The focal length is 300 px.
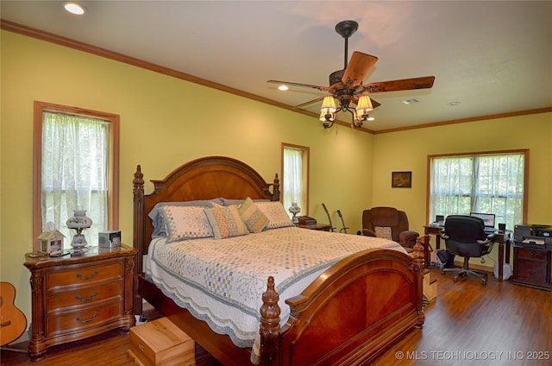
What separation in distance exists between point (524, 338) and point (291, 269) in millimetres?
2550

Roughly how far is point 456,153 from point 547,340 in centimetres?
357

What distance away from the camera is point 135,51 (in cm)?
300

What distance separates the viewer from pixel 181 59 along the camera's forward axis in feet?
10.4

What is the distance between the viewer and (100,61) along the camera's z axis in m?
2.99

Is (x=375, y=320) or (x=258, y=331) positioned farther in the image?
(x=375, y=320)

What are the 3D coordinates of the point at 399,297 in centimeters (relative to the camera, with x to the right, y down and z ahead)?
(114, 105, 272)

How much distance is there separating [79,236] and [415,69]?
12.5 feet

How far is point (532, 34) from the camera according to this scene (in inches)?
100

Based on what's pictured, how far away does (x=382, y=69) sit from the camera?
3.31 meters

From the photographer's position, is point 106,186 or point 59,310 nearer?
point 59,310

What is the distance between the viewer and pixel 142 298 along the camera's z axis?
313cm

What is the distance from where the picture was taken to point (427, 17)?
230cm

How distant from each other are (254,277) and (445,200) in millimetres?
5193

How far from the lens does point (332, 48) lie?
2.88 metres

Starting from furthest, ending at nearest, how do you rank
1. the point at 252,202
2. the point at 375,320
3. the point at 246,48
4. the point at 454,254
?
the point at 454,254
the point at 252,202
the point at 246,48
the point at 375,320

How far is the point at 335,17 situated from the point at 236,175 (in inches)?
91.6

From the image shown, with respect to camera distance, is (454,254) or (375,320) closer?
(375,320)

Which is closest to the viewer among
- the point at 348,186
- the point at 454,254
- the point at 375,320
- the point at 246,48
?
the point at 375,320

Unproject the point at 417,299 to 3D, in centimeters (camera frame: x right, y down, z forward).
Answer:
(141, 116, 295)

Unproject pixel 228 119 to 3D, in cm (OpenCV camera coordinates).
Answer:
(-65, -88, 409)

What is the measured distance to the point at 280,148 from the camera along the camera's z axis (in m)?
4.80

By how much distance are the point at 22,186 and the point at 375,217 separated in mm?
5267
